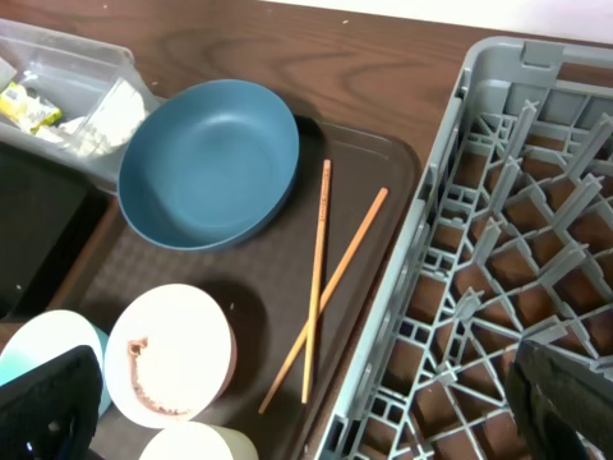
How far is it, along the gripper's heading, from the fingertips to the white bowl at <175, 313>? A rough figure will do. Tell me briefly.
26 cm ahead.
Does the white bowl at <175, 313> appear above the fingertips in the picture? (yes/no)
Yes.
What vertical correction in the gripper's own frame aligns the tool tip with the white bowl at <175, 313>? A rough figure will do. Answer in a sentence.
Shift 17 cm down.
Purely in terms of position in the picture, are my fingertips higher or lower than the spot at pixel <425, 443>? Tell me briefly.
The fingertips are higher in the picture.
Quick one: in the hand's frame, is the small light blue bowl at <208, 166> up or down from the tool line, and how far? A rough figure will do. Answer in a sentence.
You'd move 6 cm down.
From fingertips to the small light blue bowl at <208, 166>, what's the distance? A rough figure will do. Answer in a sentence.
I estimate 41 cm.
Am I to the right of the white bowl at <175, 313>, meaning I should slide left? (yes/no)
yes
